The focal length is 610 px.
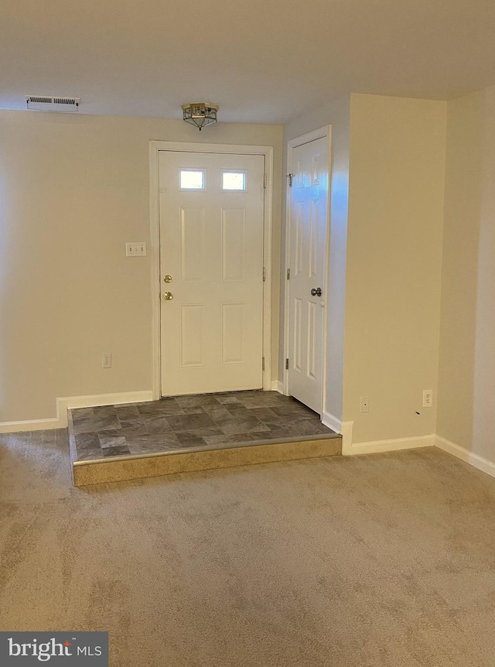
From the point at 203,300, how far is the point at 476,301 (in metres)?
2.10

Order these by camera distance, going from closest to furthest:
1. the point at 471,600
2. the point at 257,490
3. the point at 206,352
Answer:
the point at 471,600 < the point at 257,490 < the point at 206,352

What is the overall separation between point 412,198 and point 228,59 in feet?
5.25

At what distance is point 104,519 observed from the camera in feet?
10.3

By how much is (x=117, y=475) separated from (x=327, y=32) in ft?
8.55

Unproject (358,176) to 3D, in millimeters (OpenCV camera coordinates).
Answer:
(703, -998, 3865)

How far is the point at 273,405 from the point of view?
15.5 feet

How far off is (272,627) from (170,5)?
2.41 m

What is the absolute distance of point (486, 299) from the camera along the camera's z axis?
375 centimetres

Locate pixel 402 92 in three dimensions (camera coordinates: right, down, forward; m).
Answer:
(0.95, -1.48, 3.74)

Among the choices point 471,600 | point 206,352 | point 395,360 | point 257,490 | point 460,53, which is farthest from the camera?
point 206,352

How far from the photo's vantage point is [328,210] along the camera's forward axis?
4.13 meters

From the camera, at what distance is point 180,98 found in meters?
3.91

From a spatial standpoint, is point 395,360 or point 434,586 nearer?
point 434,586

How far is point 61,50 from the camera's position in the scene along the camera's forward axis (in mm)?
2943

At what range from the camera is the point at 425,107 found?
3953 mm

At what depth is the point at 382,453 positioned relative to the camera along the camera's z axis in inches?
162

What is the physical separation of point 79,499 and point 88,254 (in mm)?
1921

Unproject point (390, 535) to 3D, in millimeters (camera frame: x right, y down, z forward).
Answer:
(703, 990, 2986)

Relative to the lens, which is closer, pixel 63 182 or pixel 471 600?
pixel 471 600

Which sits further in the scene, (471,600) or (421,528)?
(421,528)

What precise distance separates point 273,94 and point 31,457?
2794 mm

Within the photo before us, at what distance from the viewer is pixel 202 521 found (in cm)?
311
